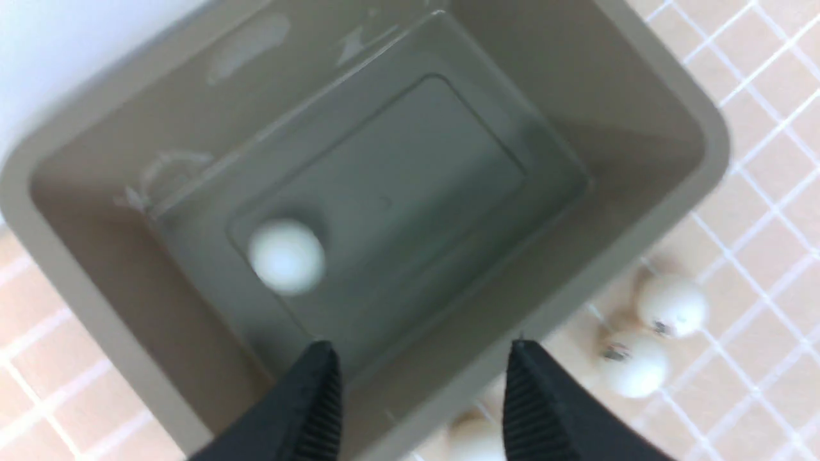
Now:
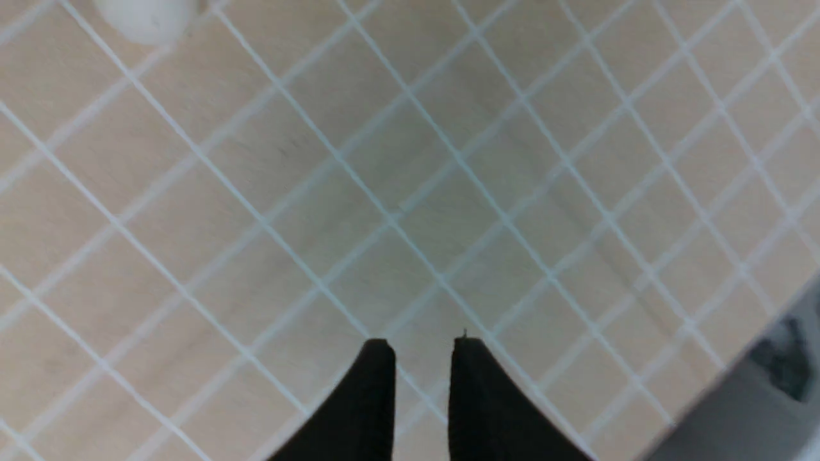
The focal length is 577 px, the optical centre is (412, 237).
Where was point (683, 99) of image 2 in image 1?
out of view
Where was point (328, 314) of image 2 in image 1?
out of view
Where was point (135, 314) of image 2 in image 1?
out of view
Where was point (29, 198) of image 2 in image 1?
out of view
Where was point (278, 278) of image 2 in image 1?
out of view
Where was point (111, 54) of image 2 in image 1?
out of view
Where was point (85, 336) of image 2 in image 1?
out of view
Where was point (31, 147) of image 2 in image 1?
out of view
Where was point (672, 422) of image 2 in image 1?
out of view
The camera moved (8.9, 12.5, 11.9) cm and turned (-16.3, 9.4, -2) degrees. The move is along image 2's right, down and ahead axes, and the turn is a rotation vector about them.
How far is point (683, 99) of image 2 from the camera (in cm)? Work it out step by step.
Same point in image 1: out of view, so can't triangulate
Estimated depth ≈ 33.2 cm
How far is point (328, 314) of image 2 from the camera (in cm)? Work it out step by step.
Same point in image 1: out of view, so can't triangulate
Estimated depth ≈ 28.0 cm
